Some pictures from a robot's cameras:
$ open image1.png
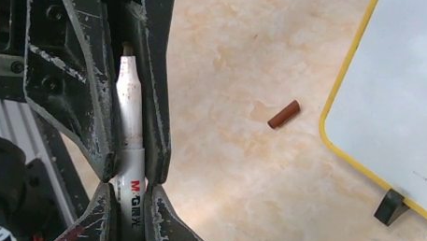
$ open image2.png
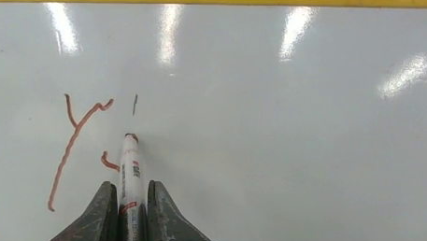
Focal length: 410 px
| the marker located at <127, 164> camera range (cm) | 16 |
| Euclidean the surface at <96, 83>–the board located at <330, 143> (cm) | 12 |
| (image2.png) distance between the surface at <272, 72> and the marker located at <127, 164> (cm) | 9 |
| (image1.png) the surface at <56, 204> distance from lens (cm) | 51 |
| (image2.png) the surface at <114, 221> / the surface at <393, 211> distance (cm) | 16 |
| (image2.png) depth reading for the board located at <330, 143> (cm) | 21 |
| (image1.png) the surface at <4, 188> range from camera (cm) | 41 |
